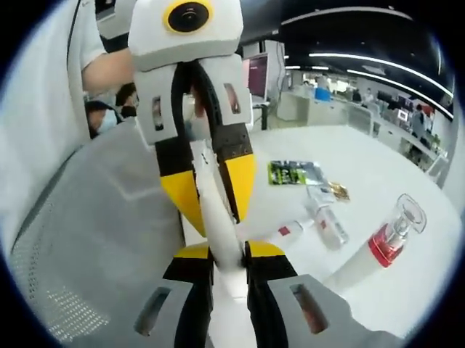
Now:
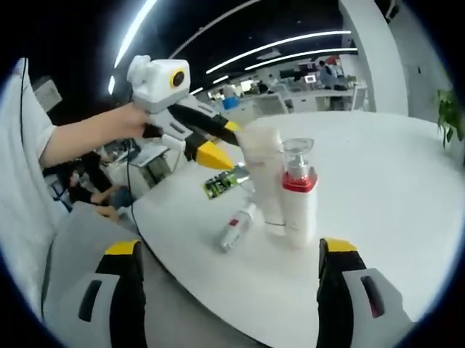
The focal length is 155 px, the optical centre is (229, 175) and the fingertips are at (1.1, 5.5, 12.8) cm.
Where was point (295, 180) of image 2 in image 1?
[385, 245]
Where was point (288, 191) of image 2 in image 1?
[370, 251]
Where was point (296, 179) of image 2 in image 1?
[386, 245]
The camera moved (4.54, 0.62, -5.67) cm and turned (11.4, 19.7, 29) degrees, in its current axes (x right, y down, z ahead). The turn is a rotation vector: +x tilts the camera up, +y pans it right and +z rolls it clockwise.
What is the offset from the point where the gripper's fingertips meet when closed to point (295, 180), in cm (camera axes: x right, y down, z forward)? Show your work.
In image 1: (385, 245)
Lens distortion: too large to triangulate
Depth by eye ≈ 15.9 cm
Right of the camera ≈ 7.2 cm
Down from the camera ≈ 0.6 cm
From the fingertips = (right, down, depth) - fingertips = (7.2, 0.6, 15.9) - (1.1, 5.5, 12.8) = (6.1, -4.9, 3.1) cm
If I closed now, would that point be between the fingertips? no
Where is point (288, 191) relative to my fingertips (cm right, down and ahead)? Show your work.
In image 1: (370, 251)
Lens distortion: too large to triangulate
Depth by eye ≈ 16.8 cm
Right of the camera ≈ 6.7 cm
Down from the camera ≈ 1.8 cm
From the fingertips = (right, down, depth) - fingertips = (6.7, 1.8, 16.8) - (1.1, 5.5, 12.8) = (5.6, -3.7, 4.0) cm
If I closed now, would that point be between the fingertips? no
